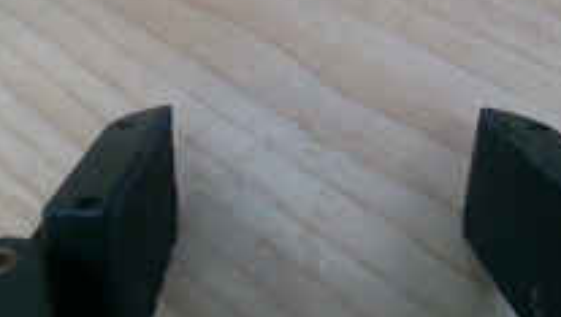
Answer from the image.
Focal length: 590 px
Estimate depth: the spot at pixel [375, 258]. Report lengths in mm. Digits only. 107
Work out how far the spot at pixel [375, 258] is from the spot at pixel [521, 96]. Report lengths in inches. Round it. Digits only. 2
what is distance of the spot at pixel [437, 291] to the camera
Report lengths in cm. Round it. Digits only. 10
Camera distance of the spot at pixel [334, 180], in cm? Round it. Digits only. 11
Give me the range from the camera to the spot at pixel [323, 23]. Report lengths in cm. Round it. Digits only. 13
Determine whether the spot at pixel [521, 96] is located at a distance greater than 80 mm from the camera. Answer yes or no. yes
